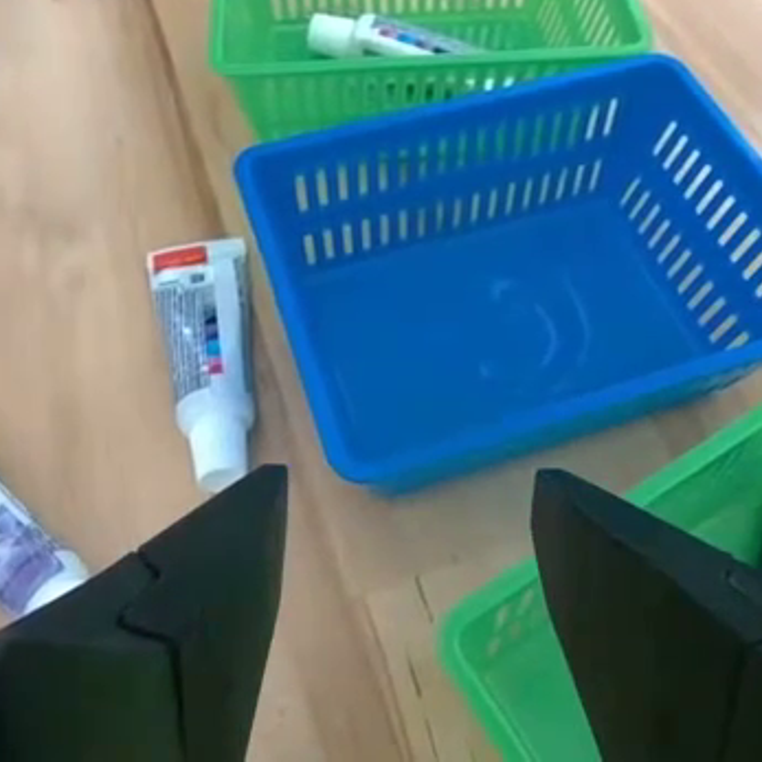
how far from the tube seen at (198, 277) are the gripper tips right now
~175 millimetres.
